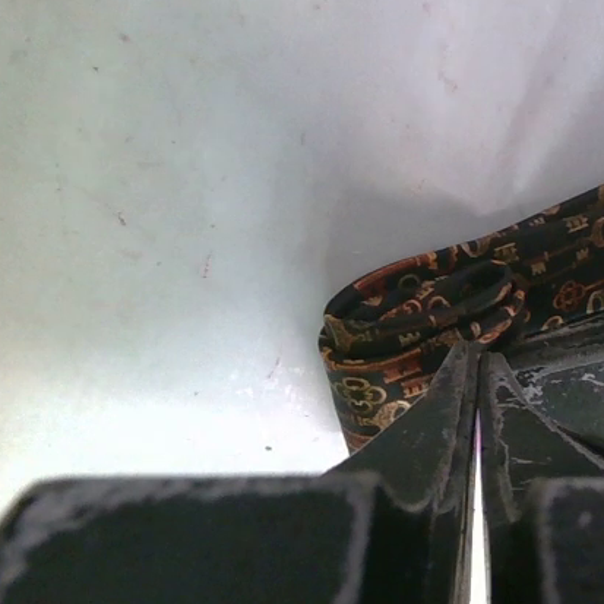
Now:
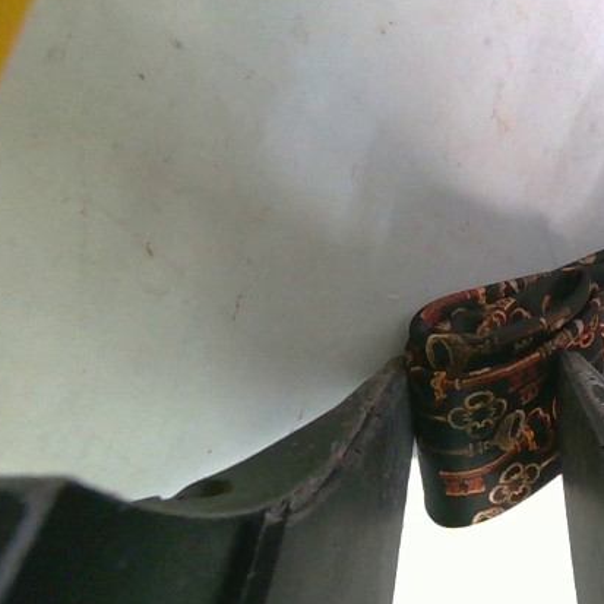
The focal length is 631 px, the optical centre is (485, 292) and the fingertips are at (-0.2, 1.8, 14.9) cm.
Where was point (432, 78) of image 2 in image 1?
[372, 46]
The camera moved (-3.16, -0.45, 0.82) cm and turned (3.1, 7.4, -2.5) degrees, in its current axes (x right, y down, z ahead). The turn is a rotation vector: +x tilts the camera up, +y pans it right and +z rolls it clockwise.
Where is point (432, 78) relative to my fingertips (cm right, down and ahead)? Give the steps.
Match in image 1: (372, 46)
Lens distortion: small
Corrected for the turn = (372, 46) rotated by (-3.1, -7.4, 2.5) degrees = (299, 71)
Disparity in x = 299 - 432 = -133 px
Pixels from centre = 299 - 485 = -186 px
Depth = (focal length * move right - pixels from centre * move ahead) / disparity = (631 * (-3.16) - (-186) * 0.82) / (-133) = (-1993.96 - (-152.52)) / (-133) = -1841.44 / (-133) = 13.8 cm
Right of the camera = (x - centre x) * depth / focal length = (432 - 485) * 13.8 / 631 = -1.2 cm
Down from the camera = (y - centre y) * depth / focal length = (78 - 292) * 13.8 / 631 = -4.7 cm
From the fingertips = (right, down, depth) - fingertips = (-1.2, -4.7, 13.8) - (-0.2, 1.8, 14.9) = (-1.0, -6.5, -1.1) cm
If I closed now, would that point be between the fingertips? no
